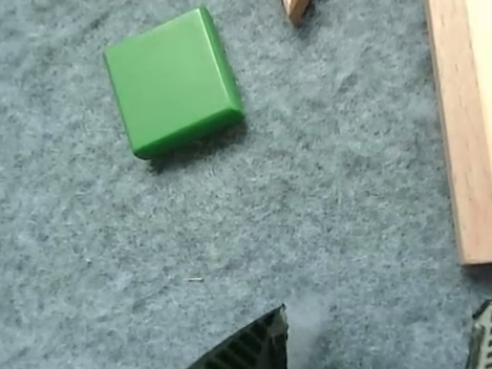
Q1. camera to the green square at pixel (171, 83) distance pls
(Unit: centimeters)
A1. Looks like 14.0 centimeters.

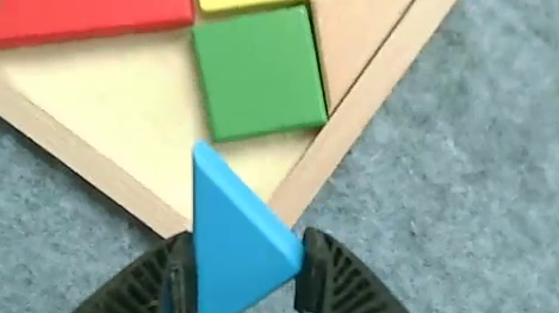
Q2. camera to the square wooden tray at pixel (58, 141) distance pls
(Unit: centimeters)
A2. Looks like 16.3 centimeters.

